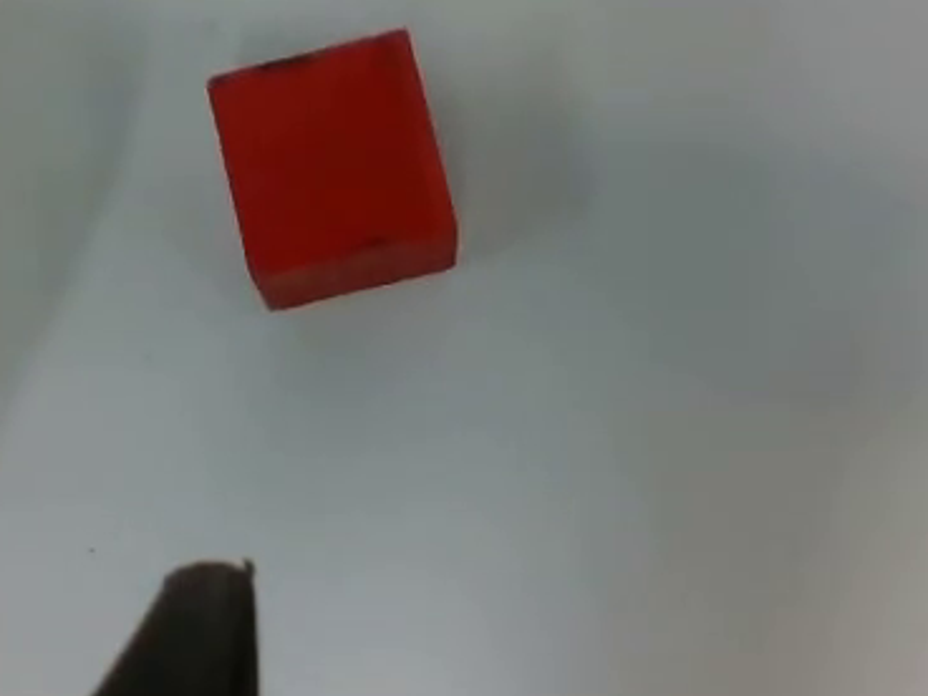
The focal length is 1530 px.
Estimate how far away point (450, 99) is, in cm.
40.1
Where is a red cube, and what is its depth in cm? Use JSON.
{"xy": [334, 165], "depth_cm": 34.8}
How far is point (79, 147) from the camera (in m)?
0.41
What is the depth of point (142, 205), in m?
0.40
